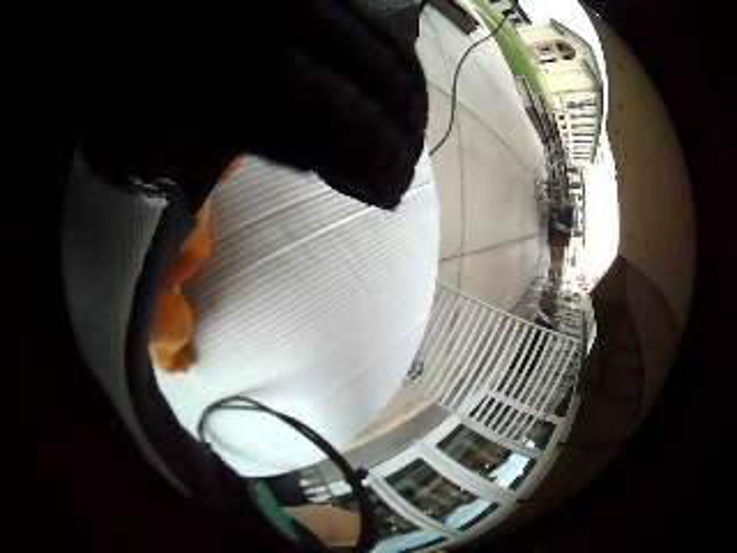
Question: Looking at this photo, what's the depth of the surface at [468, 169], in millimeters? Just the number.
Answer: 1407

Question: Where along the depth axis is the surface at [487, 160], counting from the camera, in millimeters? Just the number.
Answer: 1548

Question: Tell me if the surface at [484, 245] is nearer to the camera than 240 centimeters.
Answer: yep

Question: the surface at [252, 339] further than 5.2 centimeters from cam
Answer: yep

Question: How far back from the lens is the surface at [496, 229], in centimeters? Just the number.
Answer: 186.5

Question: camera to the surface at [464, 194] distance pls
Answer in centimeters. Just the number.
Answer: 142.9

